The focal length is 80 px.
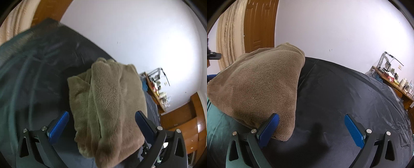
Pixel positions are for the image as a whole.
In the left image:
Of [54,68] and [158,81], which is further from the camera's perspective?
[158,81]

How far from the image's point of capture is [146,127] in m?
0.07

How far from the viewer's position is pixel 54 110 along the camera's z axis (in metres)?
0.12

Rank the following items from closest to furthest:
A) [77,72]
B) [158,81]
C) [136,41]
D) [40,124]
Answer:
[40,124]
[77,72]
[136,41]
[158,81]

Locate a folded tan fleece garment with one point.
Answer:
(110, 106)

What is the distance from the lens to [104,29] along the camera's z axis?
45.33 inches

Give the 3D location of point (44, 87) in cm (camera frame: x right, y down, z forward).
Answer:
(-11.4, -0.2, 12.7)

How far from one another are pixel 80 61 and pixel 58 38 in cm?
12.3

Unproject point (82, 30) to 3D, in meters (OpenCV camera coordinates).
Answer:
(-0.388, -1.124, 1.198)

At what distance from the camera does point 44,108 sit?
4.41 inches

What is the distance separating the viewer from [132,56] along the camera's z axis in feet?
4.84

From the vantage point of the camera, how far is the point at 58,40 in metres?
0.19

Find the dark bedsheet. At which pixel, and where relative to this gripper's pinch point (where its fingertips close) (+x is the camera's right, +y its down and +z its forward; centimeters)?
(39,77), offset (-13.1, -5.6, -0.7)

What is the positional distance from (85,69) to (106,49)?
1.45 m

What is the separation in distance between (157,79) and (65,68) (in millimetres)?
2095

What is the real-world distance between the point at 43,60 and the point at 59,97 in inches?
3.94

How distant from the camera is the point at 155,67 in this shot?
1515mm

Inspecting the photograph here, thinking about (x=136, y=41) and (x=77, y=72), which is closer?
(x=77, y=72)

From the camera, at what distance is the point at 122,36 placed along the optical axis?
1202mm
